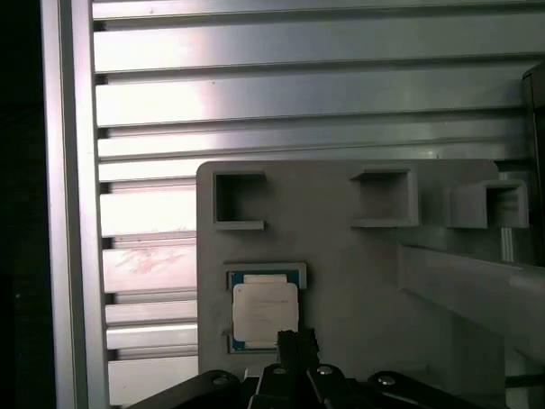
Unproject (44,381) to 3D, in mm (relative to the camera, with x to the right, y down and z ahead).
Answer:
(-679, 528, 1051)

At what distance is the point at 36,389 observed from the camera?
1051 mm

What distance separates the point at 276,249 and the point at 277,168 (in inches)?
2.22

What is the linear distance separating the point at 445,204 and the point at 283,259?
122 millimetres

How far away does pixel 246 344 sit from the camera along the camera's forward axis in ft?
0.773

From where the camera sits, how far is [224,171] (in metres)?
0.215

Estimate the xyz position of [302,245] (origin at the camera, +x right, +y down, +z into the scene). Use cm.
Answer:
(2.1, 2.9, 25.1)

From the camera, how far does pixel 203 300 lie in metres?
0.248

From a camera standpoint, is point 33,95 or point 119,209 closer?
point 119,209

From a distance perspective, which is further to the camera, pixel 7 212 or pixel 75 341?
pixel 7 212

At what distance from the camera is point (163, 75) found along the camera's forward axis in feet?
0.858

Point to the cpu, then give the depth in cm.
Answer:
[266, 313], 23.4 cm

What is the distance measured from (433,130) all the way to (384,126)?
0.122 feet

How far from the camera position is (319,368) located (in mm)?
116

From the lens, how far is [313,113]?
26.1 centimetres

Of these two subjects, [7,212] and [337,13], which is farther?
[7,212]

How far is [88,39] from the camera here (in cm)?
26.0

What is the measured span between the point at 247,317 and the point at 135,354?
90mm
